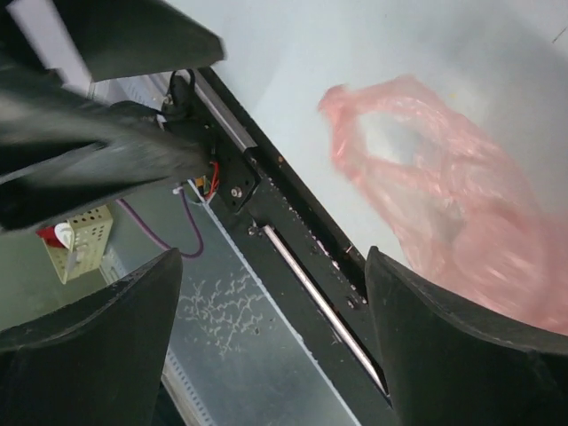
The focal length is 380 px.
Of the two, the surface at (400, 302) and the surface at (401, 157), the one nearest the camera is the surface at (400, 302).
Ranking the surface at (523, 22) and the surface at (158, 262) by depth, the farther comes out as the surface at (523, 22).
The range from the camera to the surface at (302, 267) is 45.6 cm.
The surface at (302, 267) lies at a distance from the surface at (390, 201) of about 14.5 cm.
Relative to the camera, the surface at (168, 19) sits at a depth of 19.1 cm.
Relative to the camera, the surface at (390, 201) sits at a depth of 35.9 cm.
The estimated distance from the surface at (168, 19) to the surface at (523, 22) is 23.6 cm.
